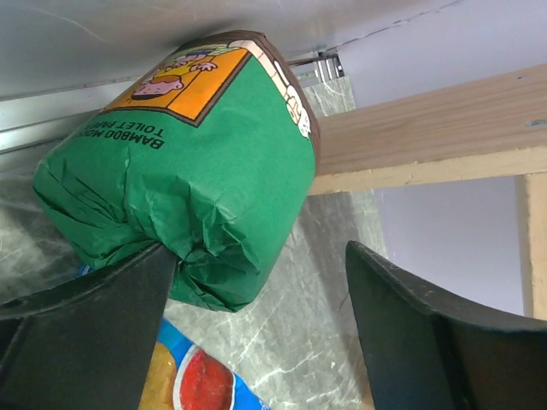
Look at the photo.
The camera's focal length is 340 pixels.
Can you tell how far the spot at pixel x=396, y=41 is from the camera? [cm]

about 46.8 cm

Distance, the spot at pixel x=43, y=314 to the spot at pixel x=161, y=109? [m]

about 0.086 m

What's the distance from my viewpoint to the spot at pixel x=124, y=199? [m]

about 0.114 m

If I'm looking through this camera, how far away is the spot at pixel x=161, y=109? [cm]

about 12.9 cm

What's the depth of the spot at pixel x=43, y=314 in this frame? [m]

about 0.068 m

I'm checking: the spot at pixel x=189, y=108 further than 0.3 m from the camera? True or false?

false

